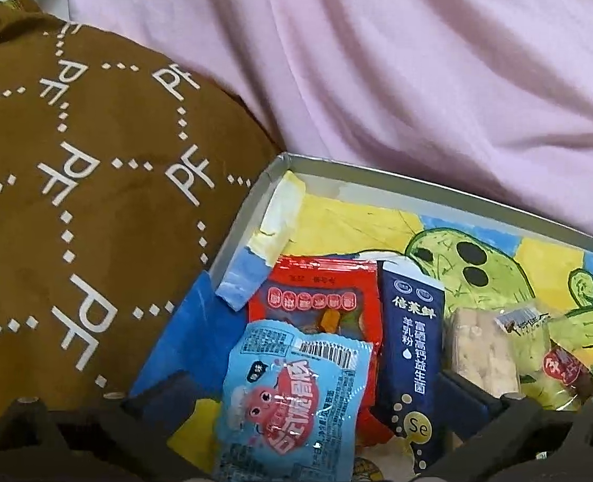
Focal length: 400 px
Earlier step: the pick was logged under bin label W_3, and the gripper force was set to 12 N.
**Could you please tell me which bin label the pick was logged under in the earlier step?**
W_3

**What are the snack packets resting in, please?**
A shallow box with a painted lining

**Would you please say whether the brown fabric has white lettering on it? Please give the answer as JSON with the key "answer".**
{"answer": "yes"}

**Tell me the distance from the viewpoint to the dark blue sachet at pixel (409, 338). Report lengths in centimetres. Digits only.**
20.3

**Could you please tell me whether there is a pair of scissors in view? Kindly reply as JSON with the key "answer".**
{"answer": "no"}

